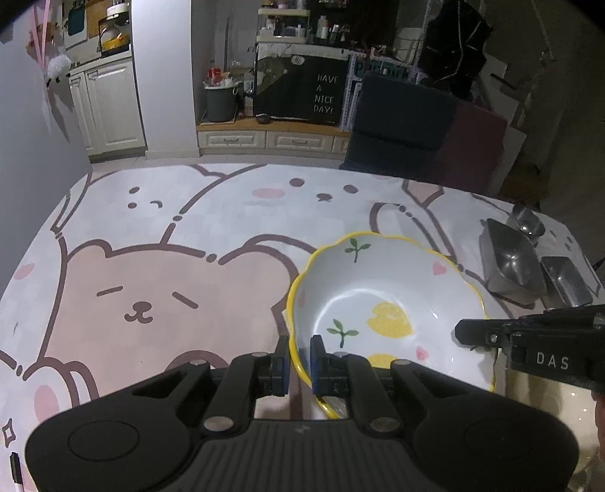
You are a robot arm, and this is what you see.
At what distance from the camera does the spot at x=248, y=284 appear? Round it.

Approx. 0.32m.

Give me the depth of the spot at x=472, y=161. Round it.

Approx. 1.73m.

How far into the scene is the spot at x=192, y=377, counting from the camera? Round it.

Approx. 0.08m.

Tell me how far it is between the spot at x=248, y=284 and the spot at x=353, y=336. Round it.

Approx. 0.16m.

